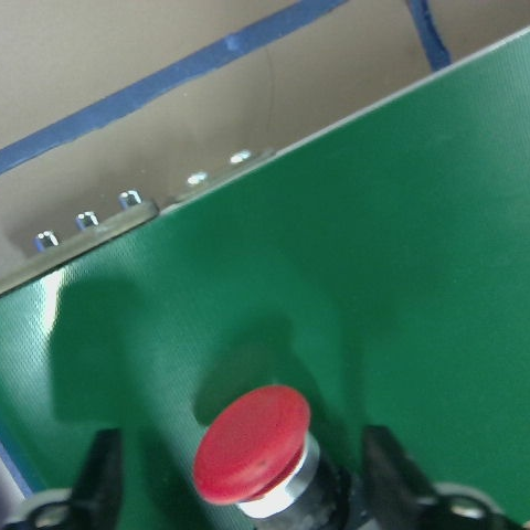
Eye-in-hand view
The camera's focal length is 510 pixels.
Moving your eyes upward from the bottom of the picture, which do you hit first: the red-capped button located at <252, 446> or the green conveyor belt located at <367, 273>?
the red-capped button
Measuring x from the photo's centre, increasing to the right, is the green conveyor belt located at <367, 273>'s horizontal error positive or negative?
positive
With x counting up from the image's left edge, would assigning the green conveyor belt located at <367, 273>'s x to the red-capped button located at <252, 446> by mistake give an x that is too large or too small?
too large
